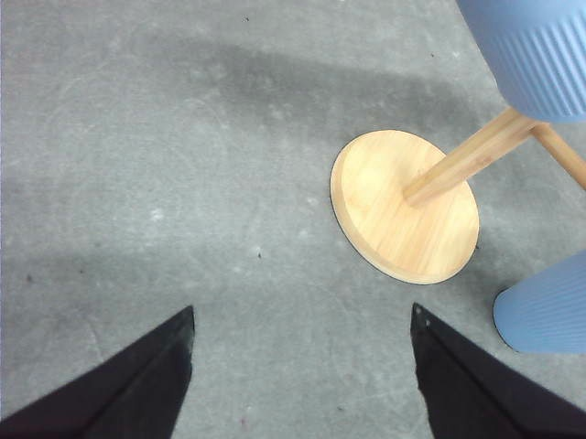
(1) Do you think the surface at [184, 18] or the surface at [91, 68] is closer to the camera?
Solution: the surface at [91, 68]
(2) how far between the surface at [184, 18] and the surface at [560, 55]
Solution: 0.329 metres
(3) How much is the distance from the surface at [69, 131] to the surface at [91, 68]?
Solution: 0.062 metres
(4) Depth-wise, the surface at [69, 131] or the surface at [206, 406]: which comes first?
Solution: the surface at [206, 406]
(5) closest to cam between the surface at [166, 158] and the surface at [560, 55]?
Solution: the surface at [560, 55]
